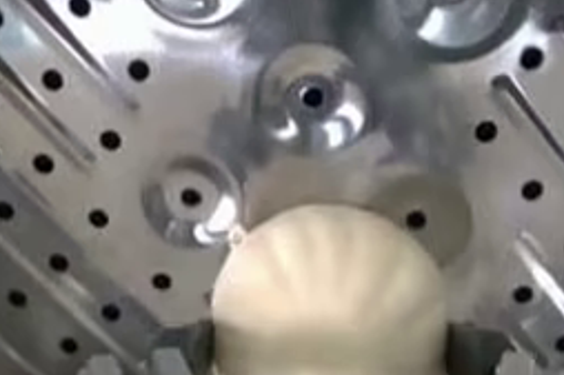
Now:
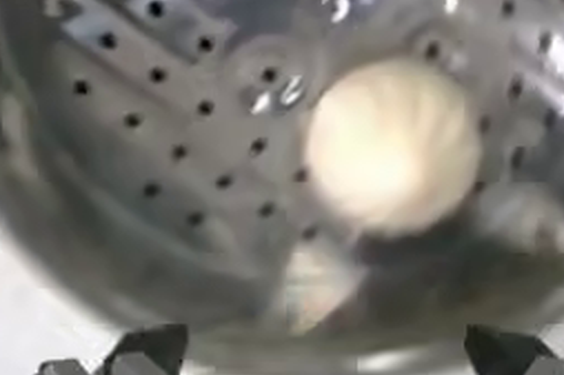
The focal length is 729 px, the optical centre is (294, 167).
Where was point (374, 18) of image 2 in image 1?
[342, 159]
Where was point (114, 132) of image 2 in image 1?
out of view
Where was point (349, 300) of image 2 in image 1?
out of view
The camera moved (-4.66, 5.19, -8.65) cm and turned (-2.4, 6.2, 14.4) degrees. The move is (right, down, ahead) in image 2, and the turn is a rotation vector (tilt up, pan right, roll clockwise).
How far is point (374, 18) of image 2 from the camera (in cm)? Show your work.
In image 1: (342, 159)
Lens distortion: small
Corrected for the turn = (342, 159) rotated by (2.4, -6.2, -14.4) degrees = (257, 127)
Parallax in x = 257 − 374 = -117 px
Pixels from centre = 257 − 294 = -37 px
Depth = (focal length × move right − pixels from centre × move ahead) ÷ parallax = (729 × (-4.66) − (-37) × (-8.65)) ÷ (-117) = (-3397.14 − 320.05) ÷ (-117) = -3717.19 ÷ (-117) = 31.8 cm
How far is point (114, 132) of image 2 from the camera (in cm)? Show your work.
In image 1: out of view, so can't triangulate
Depth by eye ≈ 31.9 cm
